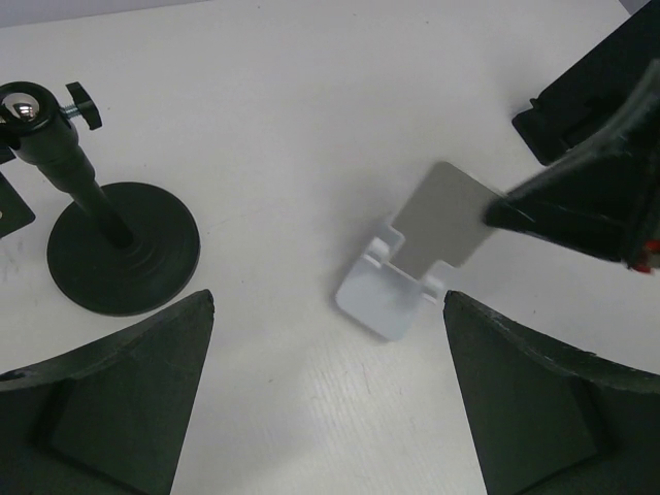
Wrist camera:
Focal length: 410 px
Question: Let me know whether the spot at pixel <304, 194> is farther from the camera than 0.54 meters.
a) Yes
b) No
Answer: b

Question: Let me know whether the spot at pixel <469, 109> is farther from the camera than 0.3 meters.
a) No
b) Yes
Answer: b

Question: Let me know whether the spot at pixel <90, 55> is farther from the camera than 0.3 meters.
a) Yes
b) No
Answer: a

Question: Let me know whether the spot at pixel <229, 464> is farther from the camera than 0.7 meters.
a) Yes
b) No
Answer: b

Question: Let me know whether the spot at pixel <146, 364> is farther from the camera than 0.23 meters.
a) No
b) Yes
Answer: a

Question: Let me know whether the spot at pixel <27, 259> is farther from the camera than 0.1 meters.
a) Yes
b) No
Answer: a

